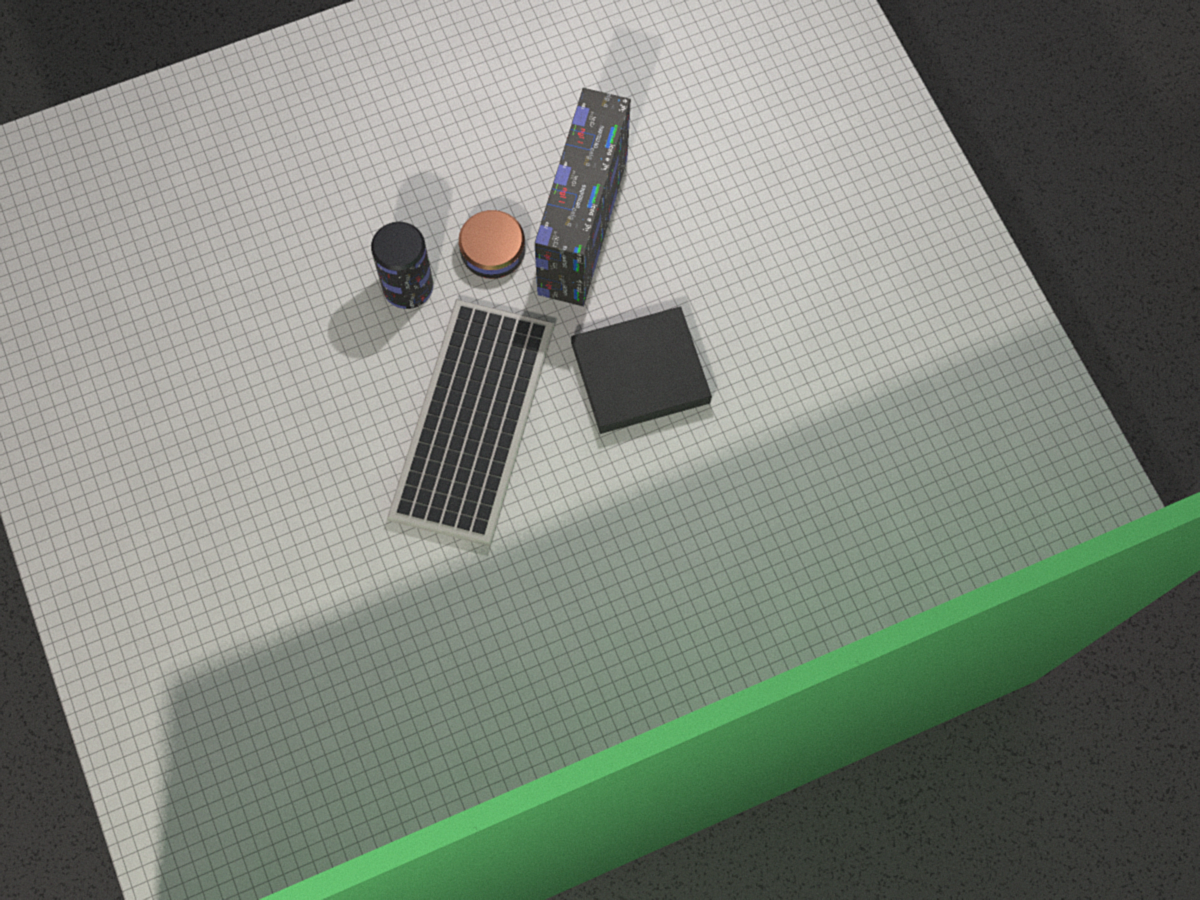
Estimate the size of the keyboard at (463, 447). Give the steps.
Physical size ≈ 30.0 cm
Opposite edges: (438, 533), (503, 310)
Apparent size = √((503 - 438)² + (533 - 310)²) = 232 px
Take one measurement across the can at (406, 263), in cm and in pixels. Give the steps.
Physical size ≈ 6.4 cm
Opposite edges: (377, 271), (428, 258)
Apparent size = √((428 - 377)² + (271 - 258)²) = 53 px
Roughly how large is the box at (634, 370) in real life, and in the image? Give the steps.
Physical size ≈ 14.6 cm
Opposite edges: (584, 385), (696, 354)
Apparent size = √((696 - 584)² + (385 - 354)²) = 116 px
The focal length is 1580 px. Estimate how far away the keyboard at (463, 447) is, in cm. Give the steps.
Distance from the camera = focal length · physical size / apparent size = 1580 · 30.0 / 232 = 204.3 cm
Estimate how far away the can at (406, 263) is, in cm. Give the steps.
Distance from the camera = focal length · physical size / apparent size = 1580 · 6.4 / 53 = 190.8 cm
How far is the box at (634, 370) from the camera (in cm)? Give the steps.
Distance from the camera = focal length · physical size / apparent size = 1580 · 14.6 / 116 = 198.9 cm
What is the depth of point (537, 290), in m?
2.008
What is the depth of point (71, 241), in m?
2.040
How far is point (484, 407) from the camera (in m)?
1.955
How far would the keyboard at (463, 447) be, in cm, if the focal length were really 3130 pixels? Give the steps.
Distance from the camera = focal length · physical size / apparent size = 3130 · 30.0 / 232 = 404.7 cm
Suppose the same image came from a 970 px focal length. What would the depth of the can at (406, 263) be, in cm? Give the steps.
Distance from the camera = focal length · physical size / apparent size = 970 · 6.4 / 53 = 117.1 cm
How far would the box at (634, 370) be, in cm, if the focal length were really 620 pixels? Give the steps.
Distance from the camera = focal length · physical size / apparent size = 620 · 14.6 / 116 = 78.0 cm
